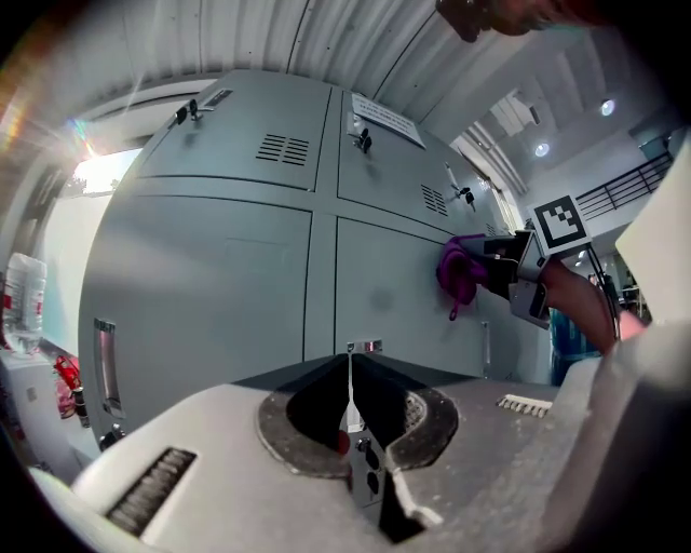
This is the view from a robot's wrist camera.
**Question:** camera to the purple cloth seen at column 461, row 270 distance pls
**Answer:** 223 millimeters.

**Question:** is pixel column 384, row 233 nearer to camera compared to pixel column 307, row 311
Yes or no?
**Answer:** No.

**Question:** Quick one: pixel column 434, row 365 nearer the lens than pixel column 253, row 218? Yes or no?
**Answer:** No.

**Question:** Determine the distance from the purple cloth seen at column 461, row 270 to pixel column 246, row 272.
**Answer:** 286 millimeters.

